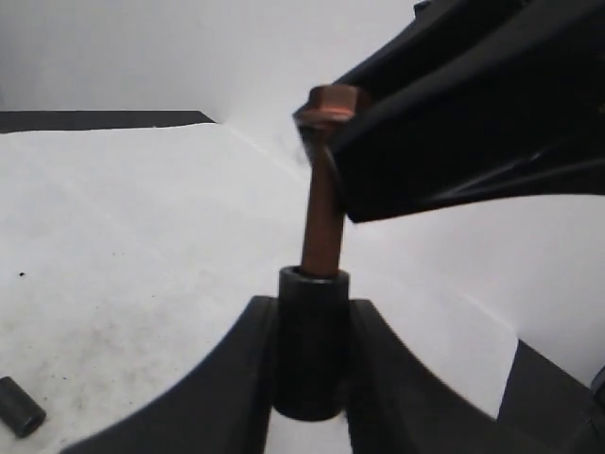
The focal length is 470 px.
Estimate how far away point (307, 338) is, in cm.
10.7
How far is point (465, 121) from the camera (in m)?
0.095
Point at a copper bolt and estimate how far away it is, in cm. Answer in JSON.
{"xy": [333, 104], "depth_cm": 10.8}
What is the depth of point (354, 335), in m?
0.096
